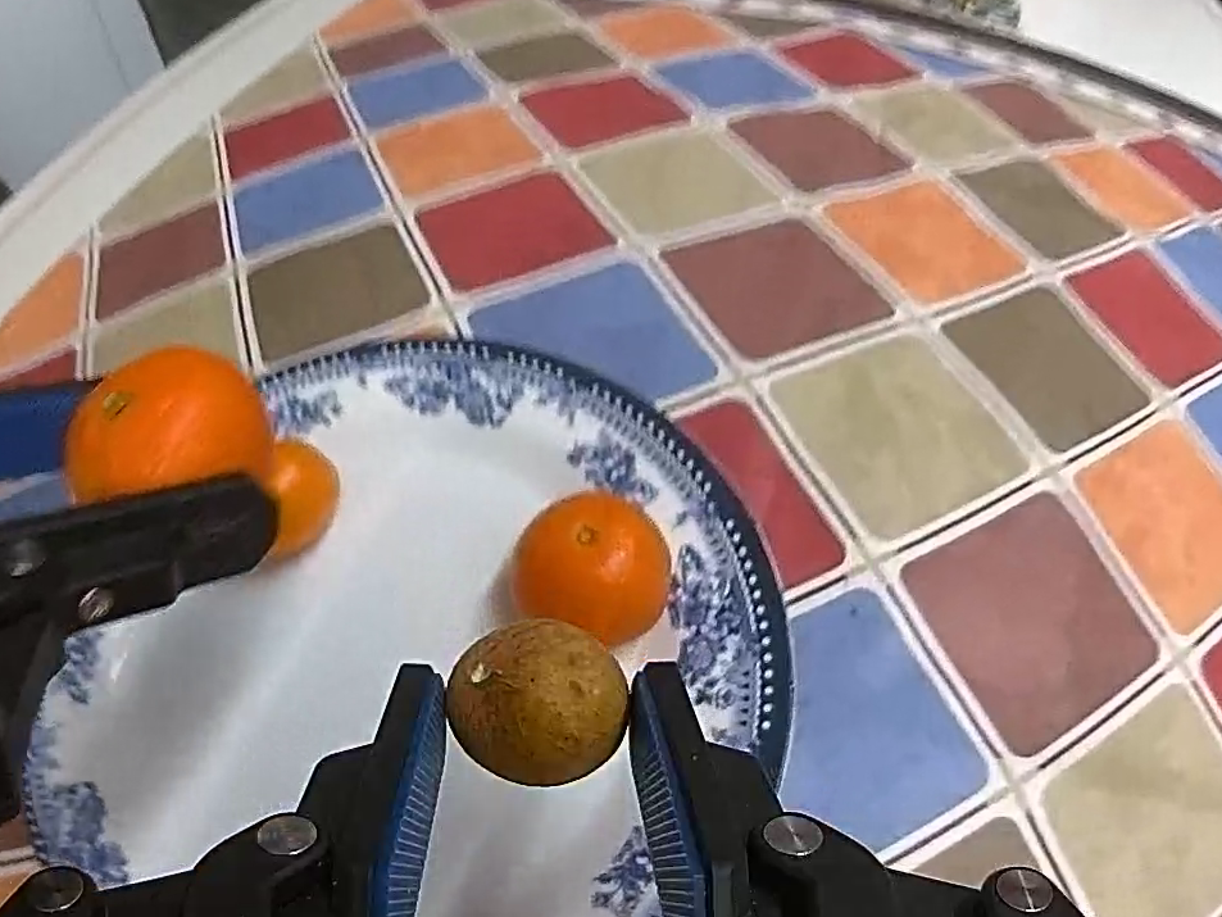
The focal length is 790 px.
The smaller orange at <300, 479>: which way does the small brown fruit at <535, 699> have to move to get there, right or left?
A: left
B: right
A
In camera depth, does carrying the small brown fruit at <535, 699> to the smaller orange at <300, 479> take it farther from the lens or closer to the lens?
A: farther
B: closer
A
Is the small brown fruit at <535, 699> thinner than 0.6 inches across?
A: Yes
B: No
B
Which way in the image, up or down, should the robot move the smaller orange at <300, 479> to put it at the small brown fruit at <535, 699>?
A: up
B: down
B
